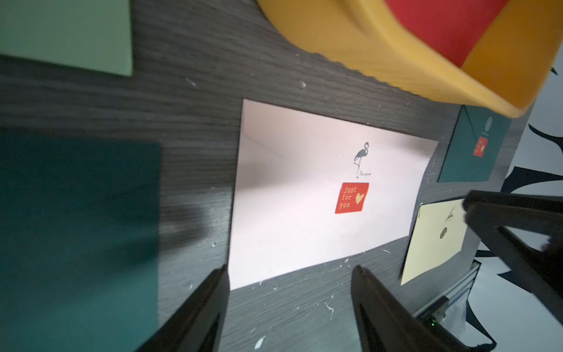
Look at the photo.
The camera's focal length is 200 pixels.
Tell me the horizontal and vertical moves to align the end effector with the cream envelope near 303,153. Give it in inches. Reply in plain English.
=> Shift it 0.5 inches right and 1.5 inches up.
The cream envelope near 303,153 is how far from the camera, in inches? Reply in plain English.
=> 5.1 inches or so.
